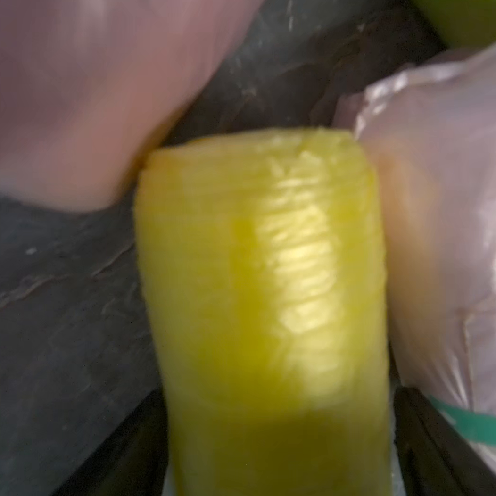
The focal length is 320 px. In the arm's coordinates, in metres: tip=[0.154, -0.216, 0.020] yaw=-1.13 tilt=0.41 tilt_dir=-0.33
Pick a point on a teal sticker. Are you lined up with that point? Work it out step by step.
Teal sticker: at (469, 423)
Spot straight below the gripper: (270, 392)
Error right in the image ≈ 0.040 m
Error up in the image ≈ 0.010 m, ignoring height (the point only appears below the landing spot because of the viewpoint)
Image right, in the arm's axes = (cos(yaw), sin(yaw)) = (cos(-1.13), sin(-1.13)) = (0.427, -0.904)
Image up, in the arm's axes = (-sin(yaw), cos(yaw)) = (0.904, 0.427)
Move = error right * image right + error up * image up = 0.040 * (0.427, -0.904) + 0.010 * (0.904, 0.427) = (0.026, -0.032) m
Target = tip + move = (0.154, -0.216) + (0.026, -0.032) = (0.180, -0.248) m
Length of the move = sqrt(0.026^2 + (-0.032)^2) = 0.041 m
Lined up (within 0.02 m)? 0.041 >= 0.02, so no
